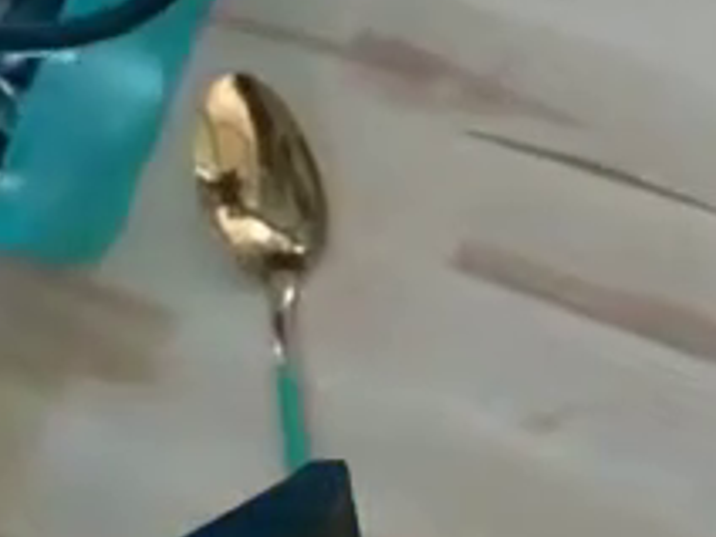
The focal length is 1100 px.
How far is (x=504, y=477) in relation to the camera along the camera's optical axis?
32.7cm

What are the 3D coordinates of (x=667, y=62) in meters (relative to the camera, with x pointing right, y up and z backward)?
(0.098, 0.066, -0.343)

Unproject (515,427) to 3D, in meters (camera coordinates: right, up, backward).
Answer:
(0.048, -0.048, -0.330)

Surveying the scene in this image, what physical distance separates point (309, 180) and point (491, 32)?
0.078 meters

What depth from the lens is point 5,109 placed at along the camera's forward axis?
0.408m

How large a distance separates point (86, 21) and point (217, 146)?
0.165 feet

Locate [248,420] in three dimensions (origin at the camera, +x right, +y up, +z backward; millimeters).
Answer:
(-33, -48, -361)

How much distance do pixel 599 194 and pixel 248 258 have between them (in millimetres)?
113

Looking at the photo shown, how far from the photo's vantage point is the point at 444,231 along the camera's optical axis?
35.5cm

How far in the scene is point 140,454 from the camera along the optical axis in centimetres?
37.2

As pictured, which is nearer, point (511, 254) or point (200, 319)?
point (511, 254)

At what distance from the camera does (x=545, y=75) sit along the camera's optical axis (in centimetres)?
35.7

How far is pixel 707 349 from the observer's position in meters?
0.315

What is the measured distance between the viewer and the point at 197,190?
0.391 m

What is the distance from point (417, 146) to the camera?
14.42 inches

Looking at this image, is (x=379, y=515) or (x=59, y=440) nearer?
(x=379, y=515)

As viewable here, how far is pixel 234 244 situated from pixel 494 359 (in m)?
0.090

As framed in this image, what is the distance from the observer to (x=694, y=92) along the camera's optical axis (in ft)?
1.107

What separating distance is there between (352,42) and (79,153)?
0.095m

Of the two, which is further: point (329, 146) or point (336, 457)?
point (329, 146)

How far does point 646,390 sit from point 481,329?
0.055 metres
